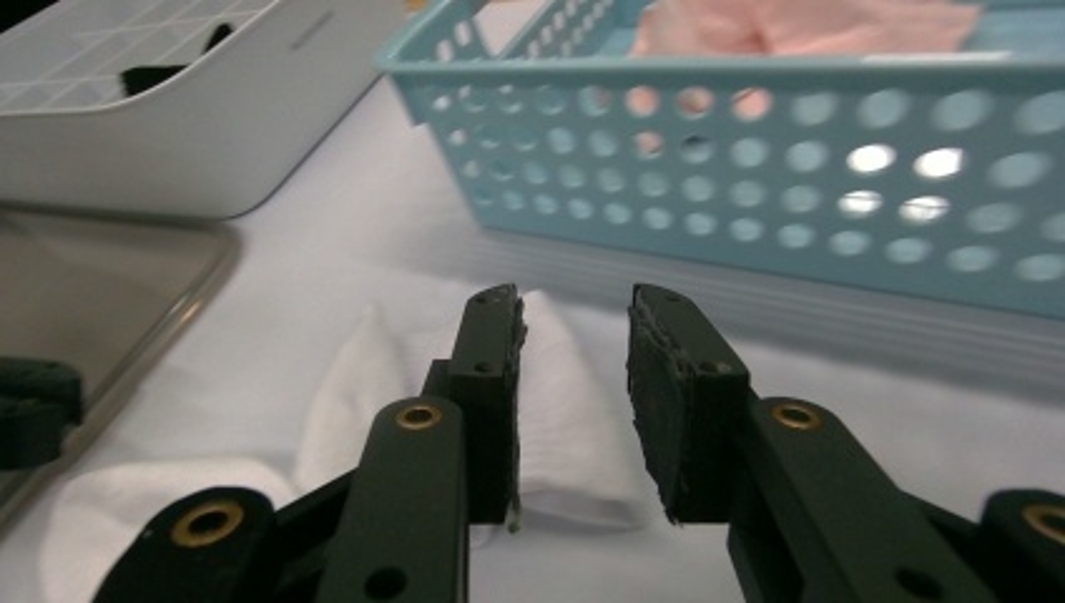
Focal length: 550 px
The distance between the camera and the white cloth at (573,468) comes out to 6.2 inches.
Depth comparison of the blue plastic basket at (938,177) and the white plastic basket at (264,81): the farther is the white plastic basket.
